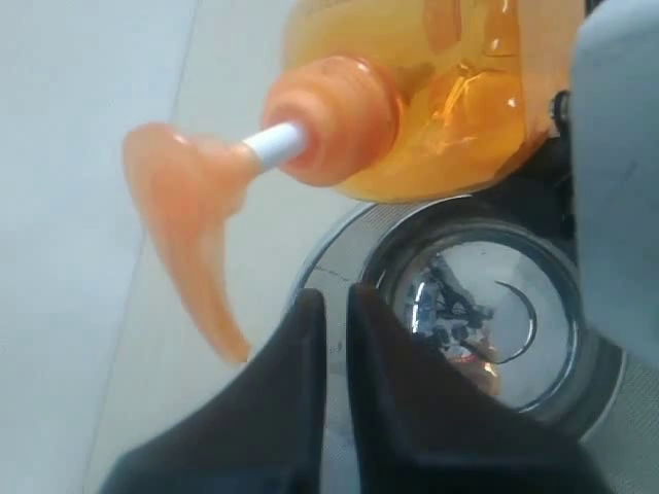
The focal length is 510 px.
**Between the bottle @ (432, 93) and the small bowl @ (485, 308), how far is it in inches? Return JSON.**
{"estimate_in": 6.8}

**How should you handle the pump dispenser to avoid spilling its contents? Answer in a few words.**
Grip its body, don't press the pump.

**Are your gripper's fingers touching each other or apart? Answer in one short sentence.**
The gripper's fingers are apart, with a gap between them.

**Estimate the camera's range to the bottle @ (432, 93). I need it in inches. Return JSON.**
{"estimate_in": 6.0}

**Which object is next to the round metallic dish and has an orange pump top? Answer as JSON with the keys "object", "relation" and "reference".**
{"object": "pump bottle", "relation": "next to", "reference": "round metallic dish"}

**I'd like the distance from the camera to the small bowl @ (485, 308). I need it in inches. Return JSON.**
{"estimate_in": 11.4}

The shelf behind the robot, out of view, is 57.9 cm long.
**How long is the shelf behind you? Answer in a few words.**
57.9 cm

